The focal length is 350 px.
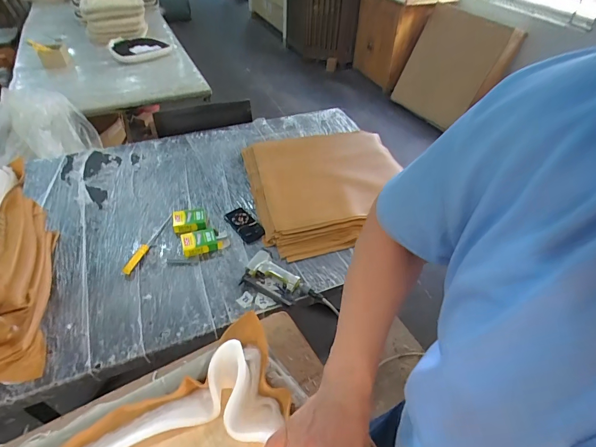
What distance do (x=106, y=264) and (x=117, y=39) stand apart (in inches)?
79.01

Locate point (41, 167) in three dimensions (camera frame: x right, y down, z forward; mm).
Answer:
(-1037, -225, 1434)

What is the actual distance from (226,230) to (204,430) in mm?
778

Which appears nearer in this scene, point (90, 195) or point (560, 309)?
point (560, 309)

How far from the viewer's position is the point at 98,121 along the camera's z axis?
2340 millimetres

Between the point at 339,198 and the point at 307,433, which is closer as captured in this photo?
the point at 307,433

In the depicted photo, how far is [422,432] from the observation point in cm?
31.9

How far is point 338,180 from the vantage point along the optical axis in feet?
4.57

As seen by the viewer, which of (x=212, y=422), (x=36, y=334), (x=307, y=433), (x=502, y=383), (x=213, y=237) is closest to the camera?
(x=502, y=383)

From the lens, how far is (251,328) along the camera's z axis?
0.52m

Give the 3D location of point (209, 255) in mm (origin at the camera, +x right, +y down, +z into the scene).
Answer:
(-285, 104, 1145)

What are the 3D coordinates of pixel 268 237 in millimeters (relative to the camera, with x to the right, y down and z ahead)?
(-98, 46, 1195)

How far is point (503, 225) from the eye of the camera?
243mm

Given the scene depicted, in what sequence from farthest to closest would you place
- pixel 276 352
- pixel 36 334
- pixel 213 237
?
1. pixel 213 237
2. pixel 36 334
3. pixel 276 352

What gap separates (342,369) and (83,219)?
44.75 inches

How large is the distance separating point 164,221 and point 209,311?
43.0cm

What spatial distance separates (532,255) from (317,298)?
0.89m

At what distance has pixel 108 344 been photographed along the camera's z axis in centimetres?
92.8

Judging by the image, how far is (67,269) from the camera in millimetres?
1061

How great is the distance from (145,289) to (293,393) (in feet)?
2.27

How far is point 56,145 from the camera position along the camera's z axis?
1.87 meters

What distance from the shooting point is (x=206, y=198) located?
1.35 m
